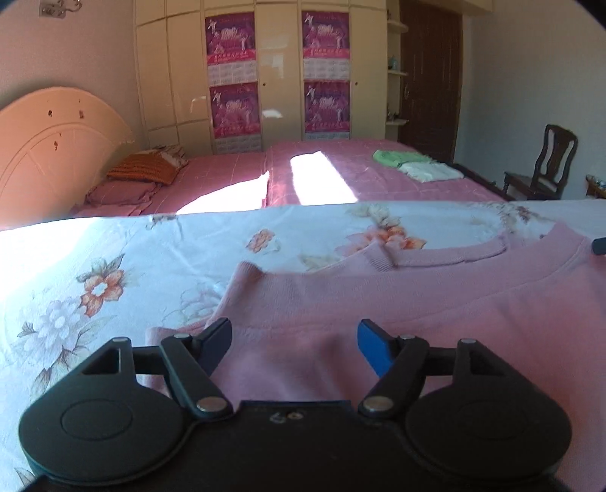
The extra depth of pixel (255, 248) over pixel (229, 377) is 115 mm.
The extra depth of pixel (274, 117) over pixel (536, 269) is 1839 mm.
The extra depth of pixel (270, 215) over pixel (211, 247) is 46 mm.
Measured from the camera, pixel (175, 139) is 2026 mm away.
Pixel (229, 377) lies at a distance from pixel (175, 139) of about 2340 mm.
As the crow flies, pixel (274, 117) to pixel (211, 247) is 2110 mm.
